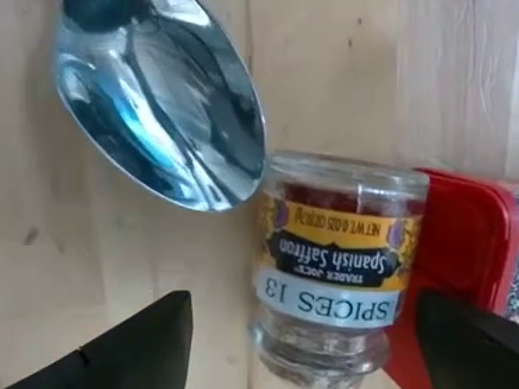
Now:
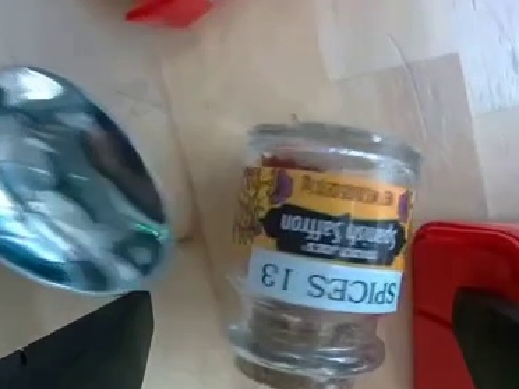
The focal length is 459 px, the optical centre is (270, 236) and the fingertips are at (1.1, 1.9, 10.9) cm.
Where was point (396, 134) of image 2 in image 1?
[447, 60]
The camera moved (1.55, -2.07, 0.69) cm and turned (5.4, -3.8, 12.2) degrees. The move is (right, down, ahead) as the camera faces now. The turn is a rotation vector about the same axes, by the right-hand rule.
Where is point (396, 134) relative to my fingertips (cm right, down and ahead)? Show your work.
Match in image 1: (447, 60)
Lens distortion: small
Corrected for the turn = (447, 60) rotated by (-5.4, 3.8, -12.2) degrees = (439, 68)
Parallax in y = 68 - 134 = -66 px
Pixels from centre = 68 - 236 = -168 px
Depth = (focal length · move down - pixels from centre · move ahead) / parallax = (459 · (-2.07) - (-168) · 0.69) / (-66) = (-950.13 - (-115.92)) / (-66) = -834.21 / (-66) = 12.6 cm
Right of the camera = (x - centre x) · depth / focal length = (396 - 270) · 12.6 / 459 = 3.5 cm
Down from the camera = (y - centre y) · depth / focal length = (134 - 236) · 12.6 / 459 = -2.8 cm
From the fingertips = (right, down, depth) - fingertips = (3.5, -2.8, 12.6) - (1.1, 1.9, 10.9) = (2.4, -4.7, 1.7) cm
Would the fingertips close on that exact spot? no
